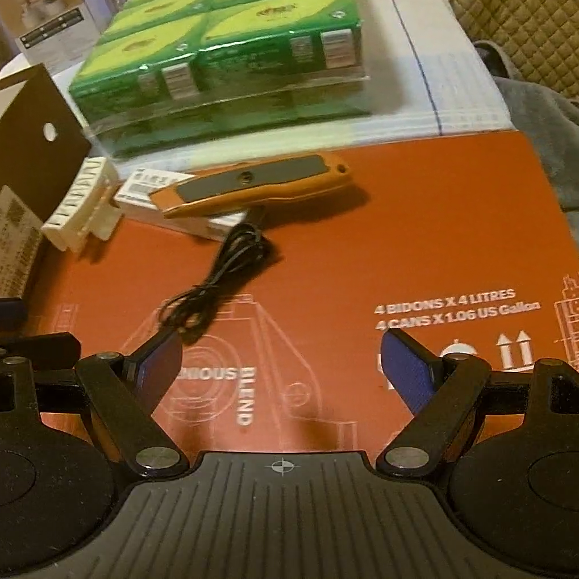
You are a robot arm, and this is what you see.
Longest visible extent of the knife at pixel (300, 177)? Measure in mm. Looks like 144 millimeters.
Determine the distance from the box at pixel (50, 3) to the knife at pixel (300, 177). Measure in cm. About 51.7 centimeters.
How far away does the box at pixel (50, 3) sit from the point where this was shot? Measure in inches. Estimated at 19.7 inches.
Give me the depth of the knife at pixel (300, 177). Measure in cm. Maybe 29.0 centimeters.
